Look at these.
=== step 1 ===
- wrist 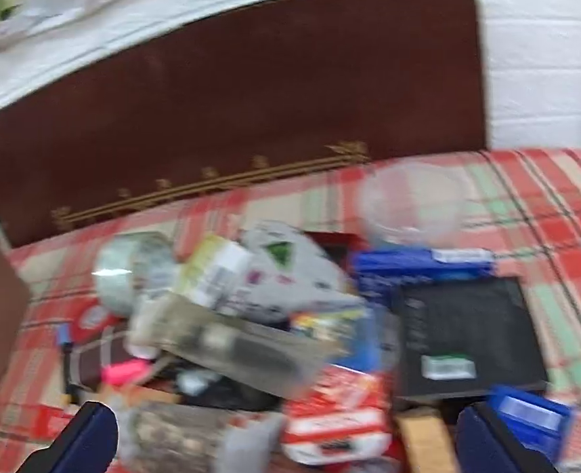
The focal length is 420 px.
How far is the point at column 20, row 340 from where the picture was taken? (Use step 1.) 0.439m
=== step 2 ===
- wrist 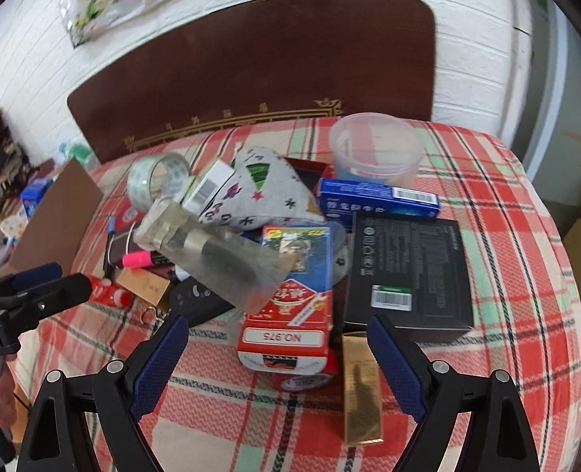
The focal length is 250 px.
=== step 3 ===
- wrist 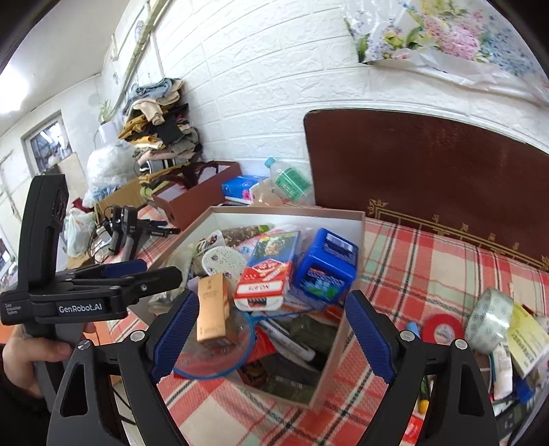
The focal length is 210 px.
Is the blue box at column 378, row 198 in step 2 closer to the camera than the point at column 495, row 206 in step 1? yes
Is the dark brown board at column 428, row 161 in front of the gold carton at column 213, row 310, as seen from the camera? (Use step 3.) no
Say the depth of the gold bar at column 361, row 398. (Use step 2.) 0.127m
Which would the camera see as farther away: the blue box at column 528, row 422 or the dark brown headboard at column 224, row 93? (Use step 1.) the dark brown headboard
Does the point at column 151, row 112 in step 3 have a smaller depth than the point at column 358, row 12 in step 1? no
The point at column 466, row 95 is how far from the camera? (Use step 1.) 0.478m
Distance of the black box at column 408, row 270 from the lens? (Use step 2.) 0.165m
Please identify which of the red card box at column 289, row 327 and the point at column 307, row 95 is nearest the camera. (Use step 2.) the red card box at column 289, row 327
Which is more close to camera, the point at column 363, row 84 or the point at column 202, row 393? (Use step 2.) the point at column 202, row 393
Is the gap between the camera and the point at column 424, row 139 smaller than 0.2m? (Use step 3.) no
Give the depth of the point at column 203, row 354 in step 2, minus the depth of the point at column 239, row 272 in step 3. -0.075m
